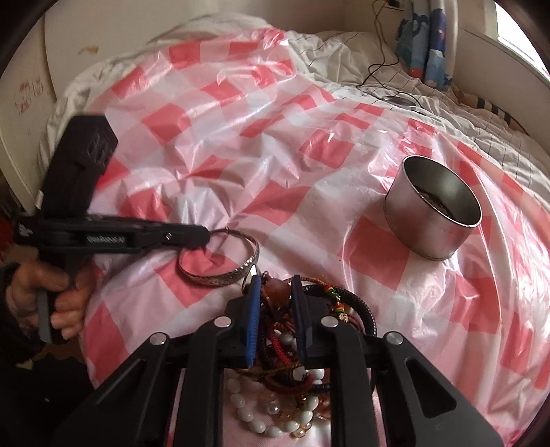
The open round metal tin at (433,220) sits 140 mm from the camera.
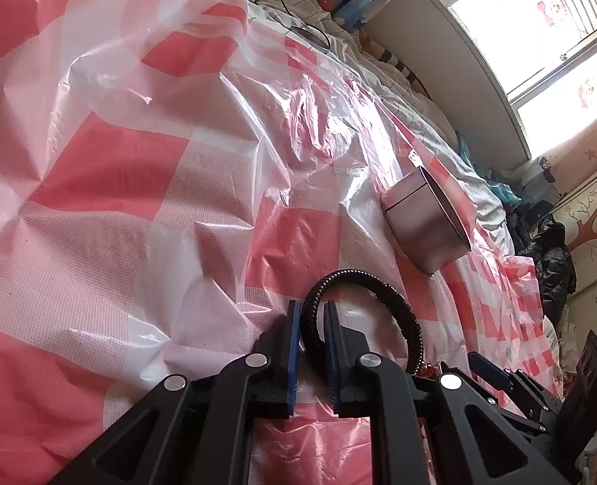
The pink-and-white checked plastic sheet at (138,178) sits 88 mm from the camera.
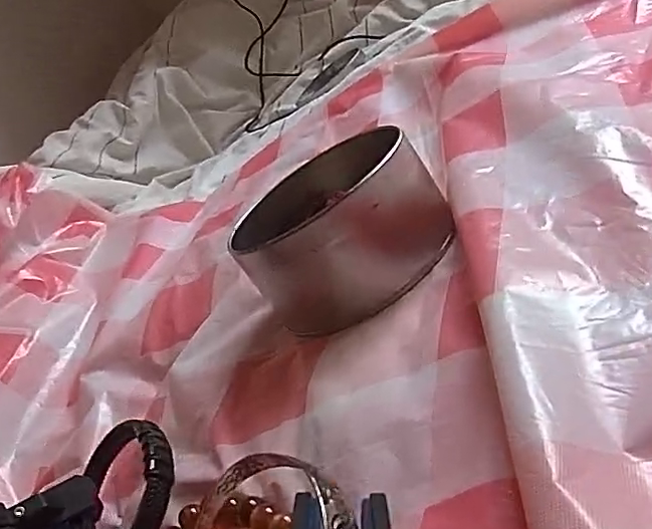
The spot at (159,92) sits 897 mm from the camera.
